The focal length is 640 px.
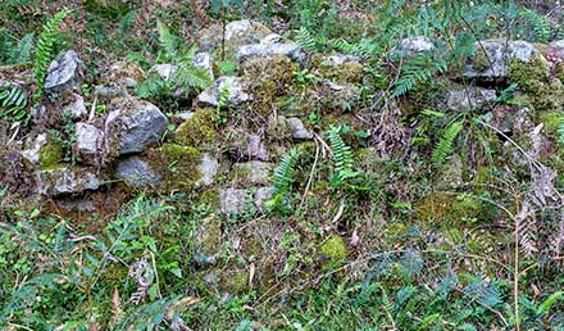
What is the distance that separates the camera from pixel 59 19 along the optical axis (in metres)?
3.68

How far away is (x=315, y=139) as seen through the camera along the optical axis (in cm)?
375

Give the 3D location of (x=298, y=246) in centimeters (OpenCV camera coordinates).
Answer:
(8, 43, 341)

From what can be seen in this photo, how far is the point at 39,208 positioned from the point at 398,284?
1.95 metres

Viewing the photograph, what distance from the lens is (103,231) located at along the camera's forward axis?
11.0 feet

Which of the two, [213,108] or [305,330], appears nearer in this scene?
[305,330]

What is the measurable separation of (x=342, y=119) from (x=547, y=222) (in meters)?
1.23

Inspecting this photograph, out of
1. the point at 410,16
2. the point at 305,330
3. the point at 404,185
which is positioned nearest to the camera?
the point at 305,330

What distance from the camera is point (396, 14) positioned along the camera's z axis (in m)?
4.79

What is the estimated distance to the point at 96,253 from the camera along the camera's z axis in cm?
324

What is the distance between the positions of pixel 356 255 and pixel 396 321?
1.38ft

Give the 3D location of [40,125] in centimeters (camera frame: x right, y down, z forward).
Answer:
(-135, -23, 350)

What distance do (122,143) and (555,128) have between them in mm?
2481

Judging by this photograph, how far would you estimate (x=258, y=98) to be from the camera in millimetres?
3766

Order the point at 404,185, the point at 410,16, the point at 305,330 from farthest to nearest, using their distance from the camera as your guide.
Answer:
the point at 410,16 → the point at 404,185 → the point at 305,330

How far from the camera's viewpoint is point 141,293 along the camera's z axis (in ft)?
10.2

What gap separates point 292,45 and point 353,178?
0.93 m

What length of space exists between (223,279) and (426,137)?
1.43m

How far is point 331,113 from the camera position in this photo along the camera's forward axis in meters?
3.85

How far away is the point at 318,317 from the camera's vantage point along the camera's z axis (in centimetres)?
321

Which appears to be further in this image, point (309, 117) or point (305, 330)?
point (309, 117)

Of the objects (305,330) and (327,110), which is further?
(327,110)

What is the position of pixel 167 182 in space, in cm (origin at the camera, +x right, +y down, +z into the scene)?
(-64, 10, 352)
